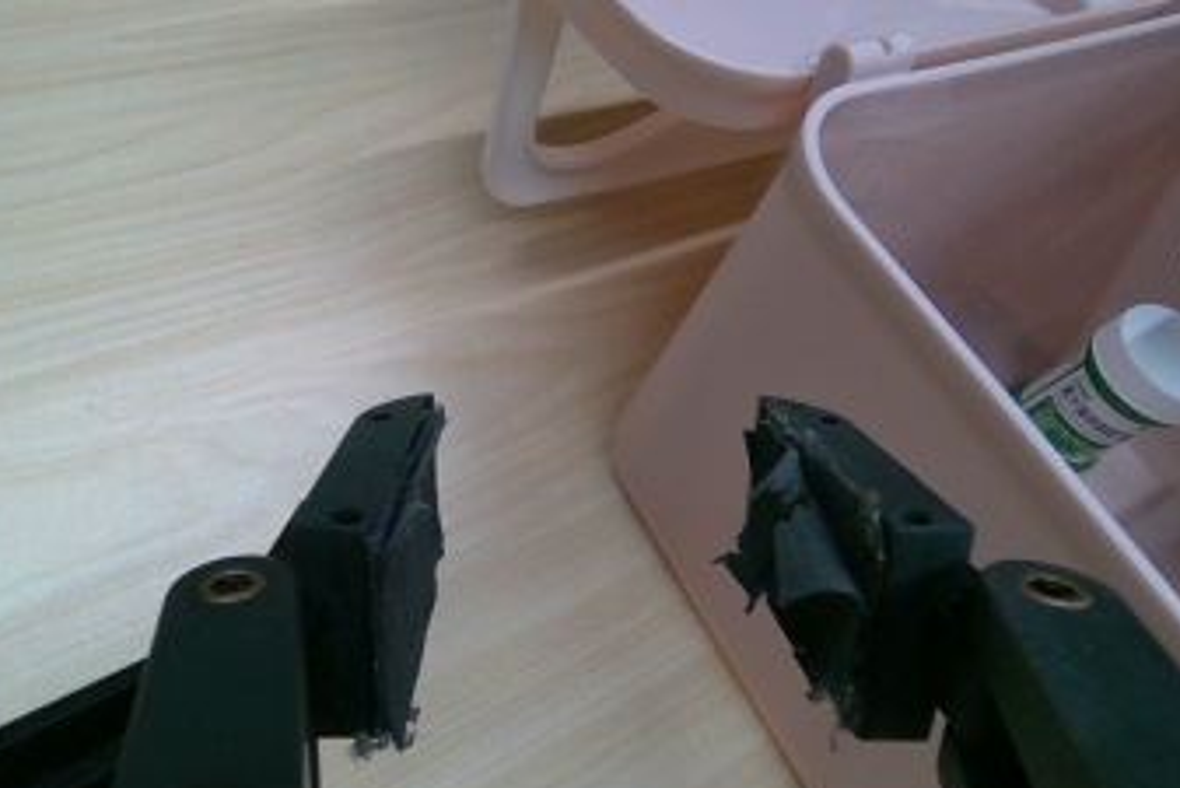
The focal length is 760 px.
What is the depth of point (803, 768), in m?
0.202
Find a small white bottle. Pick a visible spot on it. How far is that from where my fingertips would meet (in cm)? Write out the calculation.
Where the fingertips would meet: at (596, 470), depth ≈ 11.4 cm
Small white bottle: at (1146, 379), depth ≈ 24.0 cm
Forward = object depth − fingertip depth = 24.0 − 11.4 = 12.6 cm
Right of the fingertips ≈ 18.6 cm
Down from the fingertips ≈ -2.0 cm
Distance = √(forward² + right² + down²) = √(12.6² + 18.6² + (-2.0)²) = 22.6 cm
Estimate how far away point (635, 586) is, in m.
0.226
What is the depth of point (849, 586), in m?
0.078
